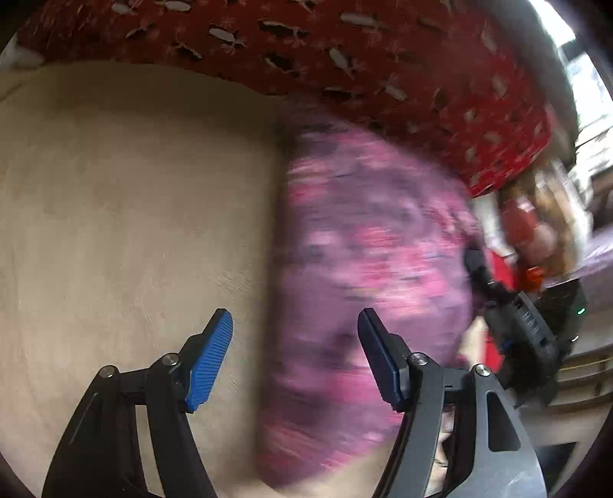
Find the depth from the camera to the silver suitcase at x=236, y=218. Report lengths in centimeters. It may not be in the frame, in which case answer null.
null
